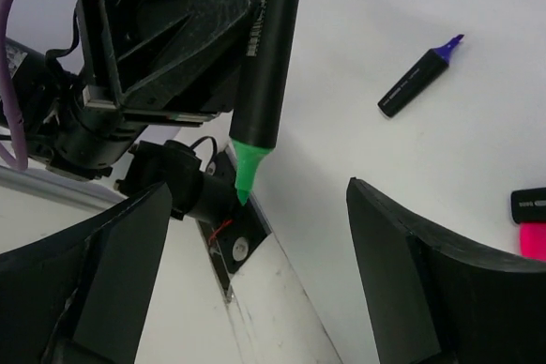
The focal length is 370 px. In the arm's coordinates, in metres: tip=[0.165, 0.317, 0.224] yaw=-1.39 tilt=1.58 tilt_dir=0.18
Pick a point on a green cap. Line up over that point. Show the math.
Green cap: at (249, 155)
Spot straight below the gripper: (471, 297)
Error right in the image ≈ 0.005 m (as if seen from straight overhead; perspective puts the point's pixel left of the landing spot)
Error up in the image ≈ 0.010 m
Image right, in the arm's axes = (cos(yaw), sin(yaw)) = (cos(-1.39), sin(-1.39)) = (0.180, -0.984)
Image up, in the arm's axes = (-sin(yaw), cos(yaw)) = (0.984, 0.180)
Move = error right × image right + error up × image up = 0.005 × (0.180, -0.984) + 0.010 × (0.984, 0.180) = (0.011, -0.003) m
Goal = tip + move = (0.165, 0.317) + (0.011, -0.003) = (0.176, 0.314) m
Length of the move = √(0.011² + (-0.003)²) = 0.011 m
Lined up before the move (within 0.02 m)? 0.011 < 0.02, so yes
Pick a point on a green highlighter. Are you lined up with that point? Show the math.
Green highlighter: at (264, 72)
Spot straight below the gripper: (471, 297)
Error right in the image ≈ 0.027 m (as if seen from straight overhead; perspective puts the point's pixel left of the landing spot)
Error up in the image ≈ 0.031 m
Image right, in the arm's axes = (cos(yaw), sin(yaw)) = (cos(-1.39), sin(-1.39)) = (0.180, -0.984)
Image up, in the arm's axes = (-sin(yaw), cos(yaw)) = (0.984, 0.180)
Move = error right × image right + error up × image up = 0.027 × (0.180, -0.984) + 0.031 × (0.984, 0.180) = (0.035, -0.021) m
Goal = tip + move = (0.165, 0.317) + (0.035, -0.021) = (0.200, 0.296) m
Length of the move = √(0.035² + (-0.021)²) = 0.041 m
Lined up (within 0.02 m)? 0.041 ≥ 0.02, so no
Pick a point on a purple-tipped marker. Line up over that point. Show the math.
Purple-tipped marker: at (434, 61)
Spot straight below the gripper: (471, 297)
Error right in the image ≈ 0.046 m (as if seen from straight overhead; perspective puts the point's pixel left of the landing spot)
Error up in the image ≈ 0.197 m
Image right, in the arm's axes = (cos(yaw), sin(yaw)) = (cos(-1.39), sin(-1.39)) = (0.180, -0.984)
Image up, in the arm's axes = (-sin(yaw), cos(yaw)) = (0.984, 0.180)
Move = error right × image right + error up × image up = 0.046 × (0.180, -0.984) + 0.197 × (0.984, 0.180) = (0.202, -0.010) m
Goal = tip + move = (0.165, 0.317) + (0.202, -0.010) = (0.367, 0.307) m
Length of the move = √(0.202² + (-0.010)²) = 0.202 m
Lined up before the move (within 0.02 m)? 0.202 ≥ 0.02, so no
